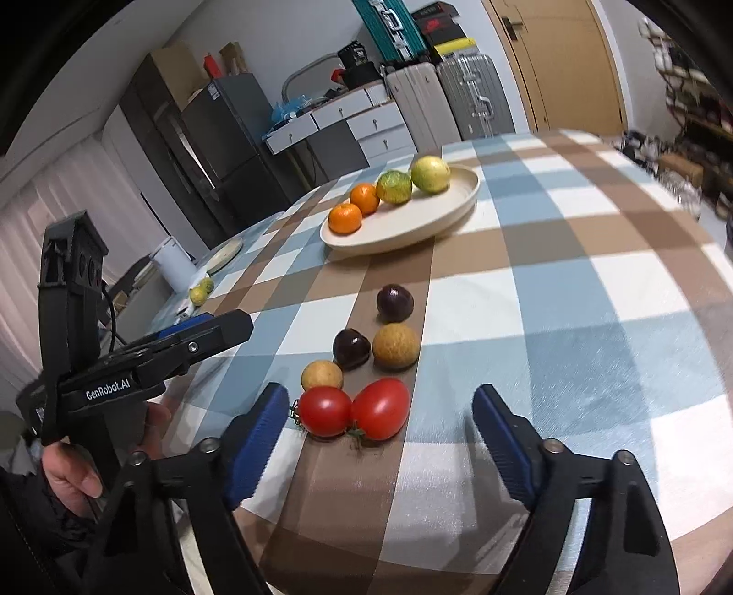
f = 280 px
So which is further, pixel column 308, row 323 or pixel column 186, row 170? pixel column 186, row 170
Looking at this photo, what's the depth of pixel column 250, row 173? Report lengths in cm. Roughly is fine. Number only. 184
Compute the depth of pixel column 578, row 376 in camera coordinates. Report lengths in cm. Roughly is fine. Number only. 12
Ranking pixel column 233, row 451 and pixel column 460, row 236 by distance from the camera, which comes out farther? pixel column 460, row 236
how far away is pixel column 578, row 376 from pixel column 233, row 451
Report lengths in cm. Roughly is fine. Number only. 16
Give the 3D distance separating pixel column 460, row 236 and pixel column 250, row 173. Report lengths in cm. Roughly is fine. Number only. 220
